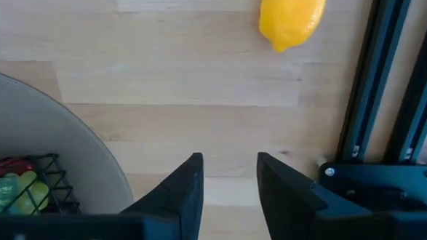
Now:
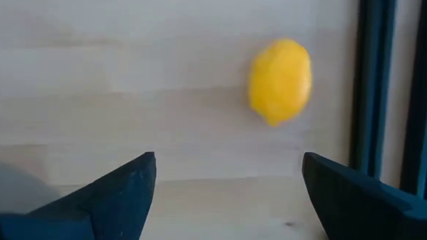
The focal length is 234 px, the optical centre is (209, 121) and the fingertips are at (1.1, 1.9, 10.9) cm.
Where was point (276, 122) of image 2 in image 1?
[283, 48]
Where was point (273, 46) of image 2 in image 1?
out of view
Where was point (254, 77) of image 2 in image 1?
[267, 0]
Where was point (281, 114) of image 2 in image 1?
[290, 41]
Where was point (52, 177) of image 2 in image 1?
[64, 96]
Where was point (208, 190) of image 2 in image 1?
[212, 116]
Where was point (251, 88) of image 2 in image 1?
[262, 12]
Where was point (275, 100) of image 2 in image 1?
[285, 23]
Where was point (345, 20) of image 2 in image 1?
out of view
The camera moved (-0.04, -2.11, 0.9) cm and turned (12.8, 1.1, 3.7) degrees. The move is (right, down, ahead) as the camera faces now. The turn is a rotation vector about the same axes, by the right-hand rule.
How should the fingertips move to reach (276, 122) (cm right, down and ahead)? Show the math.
Match in image 1: (283, 48)
Lens distortion: small
With the camera's turn undone = (283, 48) rotated by (-12.8, -1.1, -3.7) degrees = (272, 99)
Parallax in y = 99 − 122 = -23 px
Pixels from centre = 99 − 121 = -22 px
Depth = (focal length × move down − pixels from centre × move ahead) ÷ parallax = (234 × (-2.11) − (-22) × 0.9) ÷ (-23) = (-493.74 − (-19.8)) ÷ (-23) = -473.94 ÷ (-23) = 20.6 cm
Right of the camera = (x − centre x) × depth ÷ focal length = (276 − 209) × 20.6 ÷ 234 = 5.9 cm
Down from the camera = (y − centre y) × depth ÷ focal length = (122 − 121) × 20.6 ÷ 234 = 0.1 cm
Offset = (right, down, depth) − fingertips = (5.9, 0.1, 20.6) − (1.1, 1.9, 10.9) = (4.8, -1.8, 9.7) cm
Between the fingers? no
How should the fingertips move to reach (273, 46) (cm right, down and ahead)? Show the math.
Match in image 1: out of view, so can't triangulate
Depth ≈ 20.3 cm
Right of the camera = (x − centre x) × depth ÷ focal length = (273 − 209) × 20.3 ÷ 234 = 5.6 cm
Down from the camera = (y − centre y) × depth ÷ focal length = (46 − 121) × 20.3 ÷ 234 = -6.5 cm
Offset = (right, down, depth) − fingertips = (5.6, -6.5, 20.3) − (1.1, 1.9, 10.9) = (4.5, -8.4, 9.4) cm
Between the fingers? no
